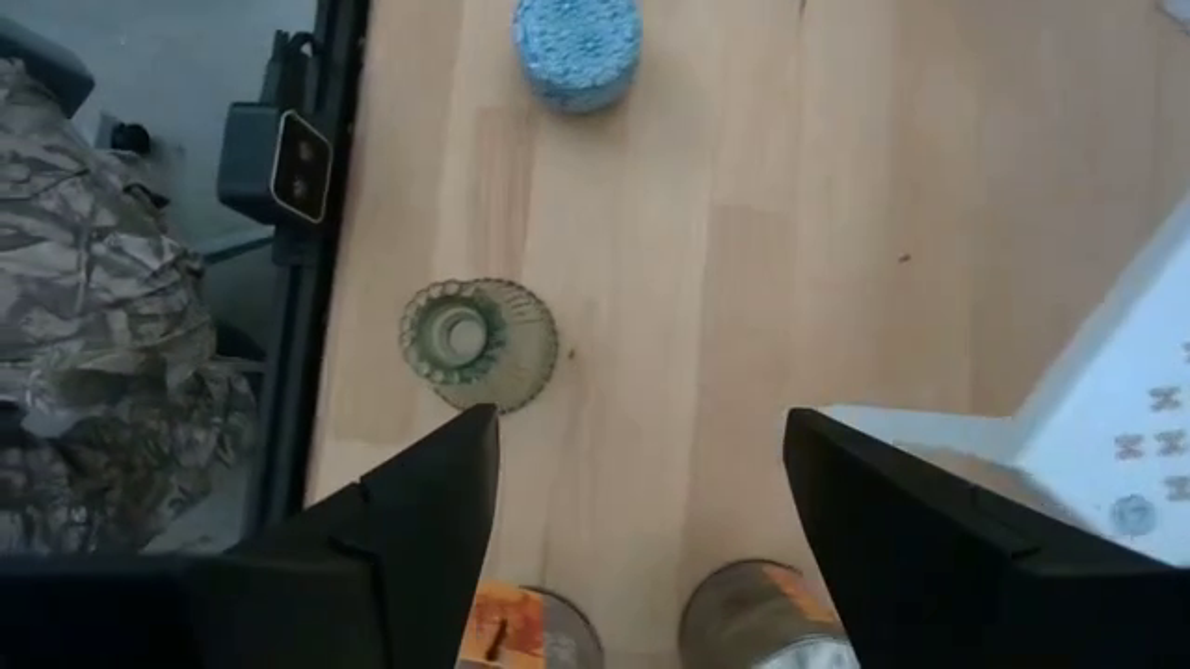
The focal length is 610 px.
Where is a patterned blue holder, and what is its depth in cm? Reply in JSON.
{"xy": [577, 36], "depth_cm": 28.0}
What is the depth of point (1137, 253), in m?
0.316
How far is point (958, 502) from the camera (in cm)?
6.9
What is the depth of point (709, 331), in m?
0.309
